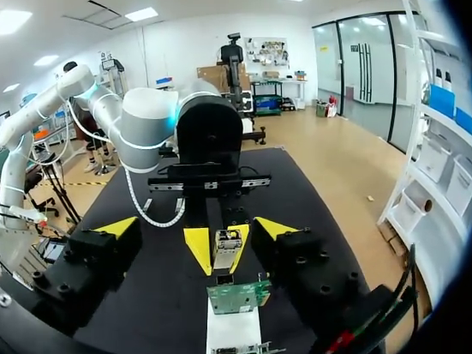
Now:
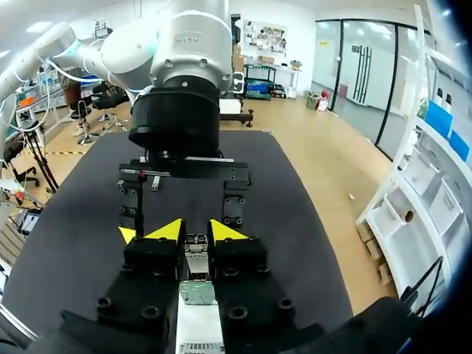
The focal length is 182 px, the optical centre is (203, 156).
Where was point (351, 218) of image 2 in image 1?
[372, 219]
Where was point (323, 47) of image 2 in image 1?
[323, 52]
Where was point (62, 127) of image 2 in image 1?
[78, 158]
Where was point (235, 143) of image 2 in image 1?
[251, 161]
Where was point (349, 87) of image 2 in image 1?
[355, 87]
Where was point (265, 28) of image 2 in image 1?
[265, 43]
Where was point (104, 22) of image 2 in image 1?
[110, 54]
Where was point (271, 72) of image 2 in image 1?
[277, 86]
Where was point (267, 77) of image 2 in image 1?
[274, 92]
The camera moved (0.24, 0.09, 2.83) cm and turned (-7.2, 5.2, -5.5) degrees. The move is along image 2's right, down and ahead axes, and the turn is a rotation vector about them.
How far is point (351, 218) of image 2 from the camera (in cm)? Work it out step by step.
In image 1: (372, 219)
Lens distortion: too large to triangulate
Estimated depth ≈ 105.1 cm
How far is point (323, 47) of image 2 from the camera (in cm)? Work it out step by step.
In image 1: (323, 52)
Lens distortion: too large to triangulate
Estimated depth ≈ 294.4 cm
